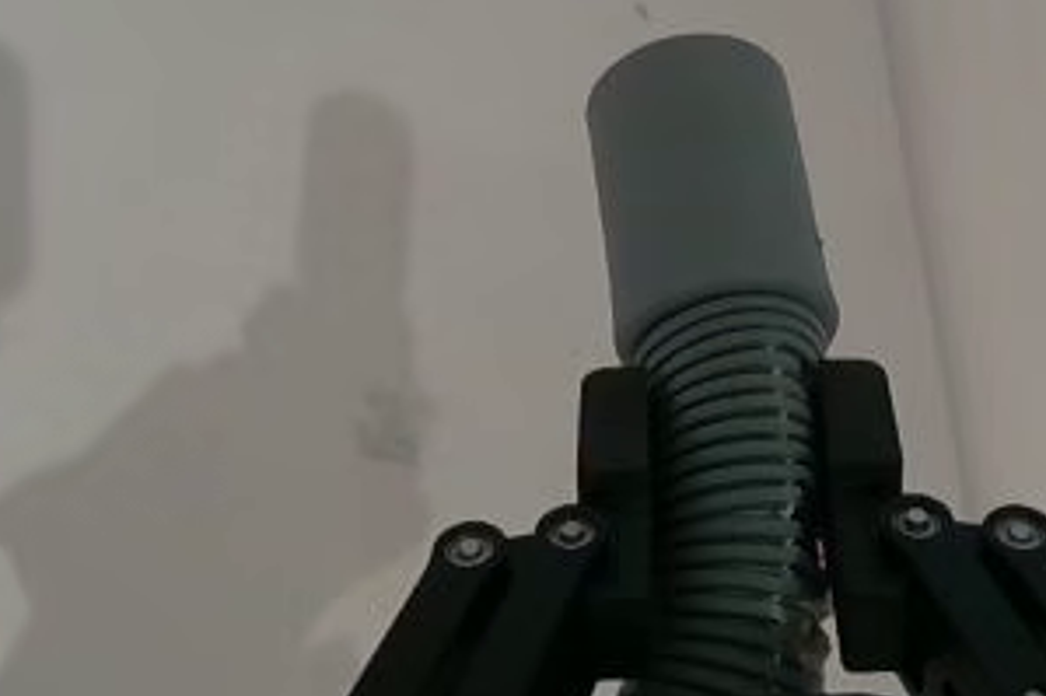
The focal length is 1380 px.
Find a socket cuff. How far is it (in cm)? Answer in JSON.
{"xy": [708, 173], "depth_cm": 16.9}
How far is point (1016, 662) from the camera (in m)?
0.132
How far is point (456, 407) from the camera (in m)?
0.313
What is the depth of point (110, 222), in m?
0.269
